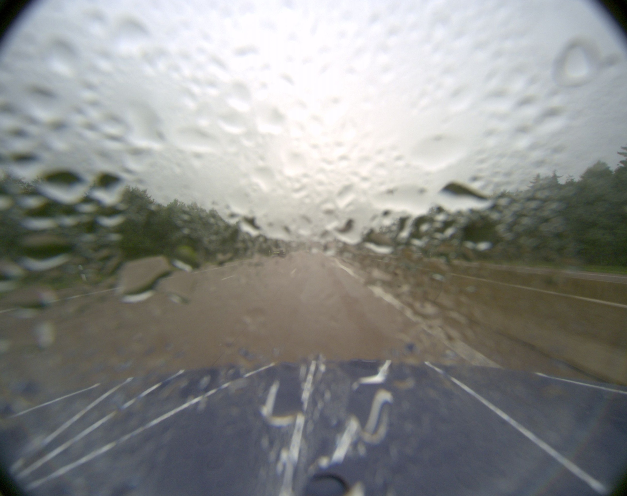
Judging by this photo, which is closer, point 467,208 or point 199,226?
point 199,226

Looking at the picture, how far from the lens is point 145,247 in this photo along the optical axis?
31.4 meters

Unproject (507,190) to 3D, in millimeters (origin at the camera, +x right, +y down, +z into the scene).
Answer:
(47925, -14811, 54745)

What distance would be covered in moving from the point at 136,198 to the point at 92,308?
42.0 meters

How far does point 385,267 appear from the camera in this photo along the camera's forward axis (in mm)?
10215

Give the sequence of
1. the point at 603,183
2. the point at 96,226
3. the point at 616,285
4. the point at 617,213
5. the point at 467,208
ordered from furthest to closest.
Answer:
1. the point at 467,208
2. the point at 603,183
3. the point at 617,213
4. the point at 96,226
5. the point at 616,285

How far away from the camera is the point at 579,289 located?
4.56 m

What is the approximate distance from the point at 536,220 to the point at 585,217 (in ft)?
27.0

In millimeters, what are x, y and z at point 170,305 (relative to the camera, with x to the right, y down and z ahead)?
(-4532, 1709, 6920)

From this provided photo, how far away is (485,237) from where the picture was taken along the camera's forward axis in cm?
5592

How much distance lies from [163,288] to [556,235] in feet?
194

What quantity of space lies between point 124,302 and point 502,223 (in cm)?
6477

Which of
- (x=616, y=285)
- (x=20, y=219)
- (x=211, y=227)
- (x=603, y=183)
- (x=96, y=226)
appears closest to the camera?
(x=616, y=285)

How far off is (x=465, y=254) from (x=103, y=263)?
57.9 m

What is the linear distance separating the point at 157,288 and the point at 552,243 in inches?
2201

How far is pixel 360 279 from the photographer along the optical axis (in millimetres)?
11109

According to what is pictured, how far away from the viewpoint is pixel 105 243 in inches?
1039

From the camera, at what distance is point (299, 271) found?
1575cm

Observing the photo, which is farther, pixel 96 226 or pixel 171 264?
pixel 171 264

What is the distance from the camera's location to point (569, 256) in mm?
36037

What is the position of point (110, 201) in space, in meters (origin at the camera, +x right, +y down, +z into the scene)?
(-33.93, -8.18, 36.59)

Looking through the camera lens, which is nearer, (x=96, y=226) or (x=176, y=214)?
(x=96, y=226)

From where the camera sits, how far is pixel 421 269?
11.1 meters
